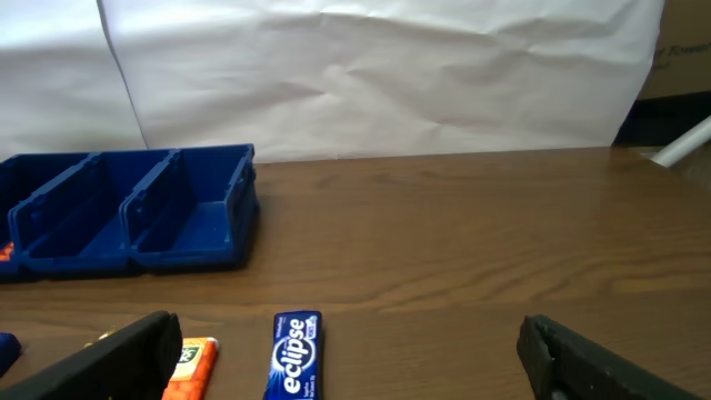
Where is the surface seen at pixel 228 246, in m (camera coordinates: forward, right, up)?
(0.348, -0.120, -0.041)

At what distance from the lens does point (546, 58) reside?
564 millimetres

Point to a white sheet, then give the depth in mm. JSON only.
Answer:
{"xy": [378, 77], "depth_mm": 556}

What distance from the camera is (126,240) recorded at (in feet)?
1.130

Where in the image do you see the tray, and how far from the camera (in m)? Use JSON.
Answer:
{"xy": [240, 200], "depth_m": 0.386}

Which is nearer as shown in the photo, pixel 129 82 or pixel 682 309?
pixel 682 309

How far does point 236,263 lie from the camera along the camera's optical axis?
376mm

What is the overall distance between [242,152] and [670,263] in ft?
1.616

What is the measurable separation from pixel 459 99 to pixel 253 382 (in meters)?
0.500

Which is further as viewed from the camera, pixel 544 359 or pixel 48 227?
pixel 48 227

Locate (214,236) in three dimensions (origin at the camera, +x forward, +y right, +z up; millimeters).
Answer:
(429, -164, -38)

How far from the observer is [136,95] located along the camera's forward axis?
540mm

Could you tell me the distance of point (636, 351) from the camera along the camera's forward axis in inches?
11.21

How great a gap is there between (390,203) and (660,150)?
0.688m

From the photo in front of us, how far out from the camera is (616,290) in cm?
34.2

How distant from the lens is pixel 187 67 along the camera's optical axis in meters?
0.526

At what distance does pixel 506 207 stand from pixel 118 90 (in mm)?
579

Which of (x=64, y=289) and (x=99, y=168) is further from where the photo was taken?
(x=99, y=168)

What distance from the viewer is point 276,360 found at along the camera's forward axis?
25.7 centimetres
